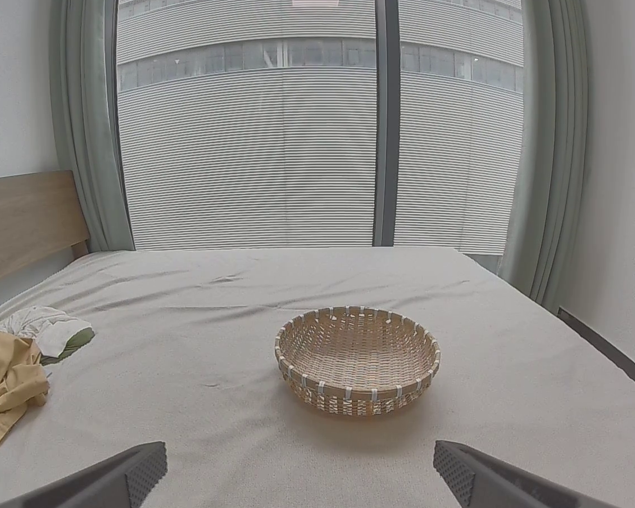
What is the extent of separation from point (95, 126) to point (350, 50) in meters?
1.30

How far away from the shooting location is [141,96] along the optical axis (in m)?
1.32

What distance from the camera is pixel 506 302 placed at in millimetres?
797

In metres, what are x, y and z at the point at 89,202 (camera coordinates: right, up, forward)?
(-1.186, 0.314, 1.285)

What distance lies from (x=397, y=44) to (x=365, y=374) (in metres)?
1.41

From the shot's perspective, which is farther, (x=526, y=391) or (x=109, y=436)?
(x=526, y=391)

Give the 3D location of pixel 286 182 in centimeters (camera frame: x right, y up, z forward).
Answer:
(-15.5, 36.6, 147.9)

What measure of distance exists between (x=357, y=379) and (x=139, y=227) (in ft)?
4.89

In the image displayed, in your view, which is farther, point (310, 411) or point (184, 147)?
point (184, 147)

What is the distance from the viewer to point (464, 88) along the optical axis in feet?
4.18

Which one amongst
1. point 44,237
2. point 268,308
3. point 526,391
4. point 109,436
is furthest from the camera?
point 44,237

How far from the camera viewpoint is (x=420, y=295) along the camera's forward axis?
84.0 centimetres

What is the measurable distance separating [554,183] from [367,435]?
5.101 ft

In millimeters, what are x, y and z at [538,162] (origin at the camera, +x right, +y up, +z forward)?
(1068, 473, 1225)

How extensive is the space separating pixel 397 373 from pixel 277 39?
61.30 inches

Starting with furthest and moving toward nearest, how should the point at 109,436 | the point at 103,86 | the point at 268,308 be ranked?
the point at 103,86
the point at 268,308
the point at 109,436

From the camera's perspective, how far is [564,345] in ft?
1.82

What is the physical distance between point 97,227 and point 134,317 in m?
0.99

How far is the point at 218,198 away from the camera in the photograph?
4.826 ft

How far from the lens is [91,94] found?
44.13 inches

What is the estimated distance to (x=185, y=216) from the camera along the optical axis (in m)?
1.48

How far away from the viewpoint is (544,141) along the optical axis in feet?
3.93

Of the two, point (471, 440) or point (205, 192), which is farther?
point (205, 192)
